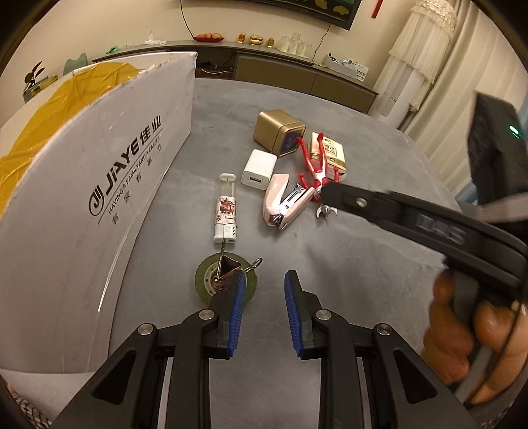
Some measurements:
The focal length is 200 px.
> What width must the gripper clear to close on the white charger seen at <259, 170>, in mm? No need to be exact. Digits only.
30
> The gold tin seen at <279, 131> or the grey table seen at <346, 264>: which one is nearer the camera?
grey table
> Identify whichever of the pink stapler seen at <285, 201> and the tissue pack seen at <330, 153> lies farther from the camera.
tissue pack
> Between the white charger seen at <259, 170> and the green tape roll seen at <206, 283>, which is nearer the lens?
green tape roll
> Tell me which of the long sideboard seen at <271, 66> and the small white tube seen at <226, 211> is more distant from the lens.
long sideboard
